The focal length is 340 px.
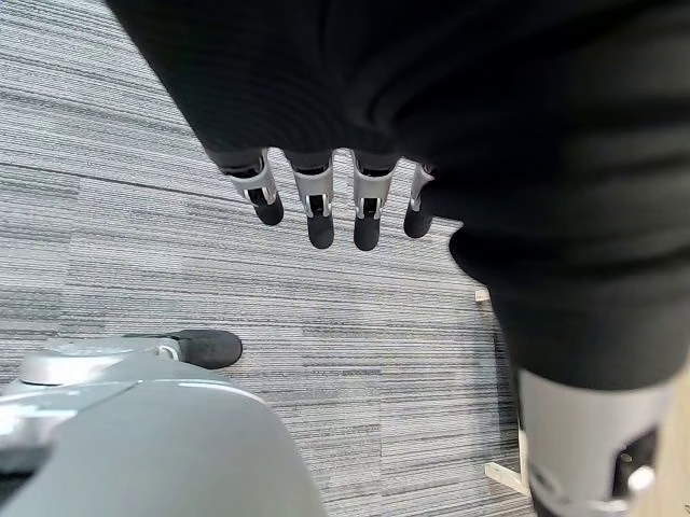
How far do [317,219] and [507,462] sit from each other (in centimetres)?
81.6

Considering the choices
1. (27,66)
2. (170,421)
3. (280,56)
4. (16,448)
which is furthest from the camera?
(27,66)

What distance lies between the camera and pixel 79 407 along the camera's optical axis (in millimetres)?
180

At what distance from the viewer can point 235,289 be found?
1.828ft

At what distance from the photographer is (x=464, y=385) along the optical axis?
716 millimetres

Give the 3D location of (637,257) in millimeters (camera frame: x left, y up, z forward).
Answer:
(-47, 3, 55)

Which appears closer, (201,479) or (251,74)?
(251,74)

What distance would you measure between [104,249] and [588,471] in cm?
61.6

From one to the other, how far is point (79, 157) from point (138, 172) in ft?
0.258

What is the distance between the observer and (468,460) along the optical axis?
27.86 inches

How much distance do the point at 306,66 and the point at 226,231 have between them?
542 millimetres

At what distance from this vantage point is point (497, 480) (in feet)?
2.422

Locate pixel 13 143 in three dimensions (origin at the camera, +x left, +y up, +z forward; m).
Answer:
(0.490, 0.195, 0.481)

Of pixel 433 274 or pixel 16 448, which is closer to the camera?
pixel 16 448

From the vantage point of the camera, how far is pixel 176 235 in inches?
21.41

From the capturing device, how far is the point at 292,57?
6.1 cm

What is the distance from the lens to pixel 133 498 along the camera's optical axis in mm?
156

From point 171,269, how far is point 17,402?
0.381 m

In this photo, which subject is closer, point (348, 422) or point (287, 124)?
point (287, 124)

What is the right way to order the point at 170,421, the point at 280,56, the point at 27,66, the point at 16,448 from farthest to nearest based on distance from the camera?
the point at 27,66
the point at 170,421
the point at 16,448
the point at 280,56

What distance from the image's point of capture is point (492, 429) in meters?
0.741

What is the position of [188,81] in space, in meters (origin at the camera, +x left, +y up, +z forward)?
(0.033, 0.040, 0.069)

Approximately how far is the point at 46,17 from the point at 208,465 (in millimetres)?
722
